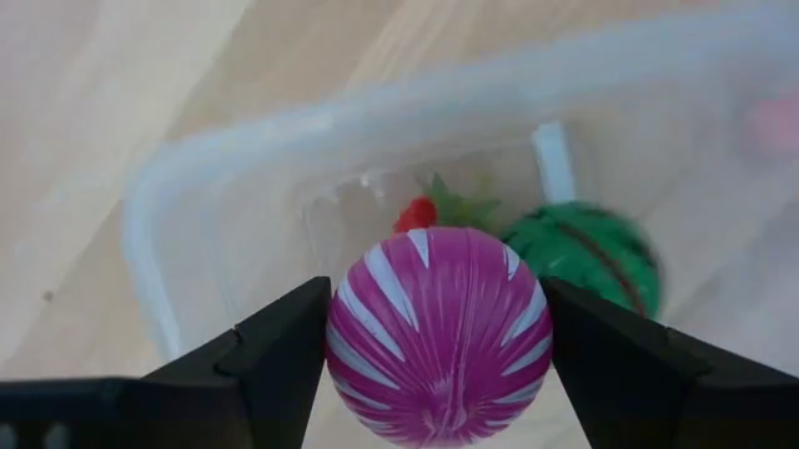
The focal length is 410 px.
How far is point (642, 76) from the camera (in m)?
0.171
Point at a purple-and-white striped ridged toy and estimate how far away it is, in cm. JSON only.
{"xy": [440, 323], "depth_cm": 8.2}
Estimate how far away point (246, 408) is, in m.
0.060
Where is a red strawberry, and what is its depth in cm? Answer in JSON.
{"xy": [420, 216], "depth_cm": 17.8}
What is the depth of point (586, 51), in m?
0.169
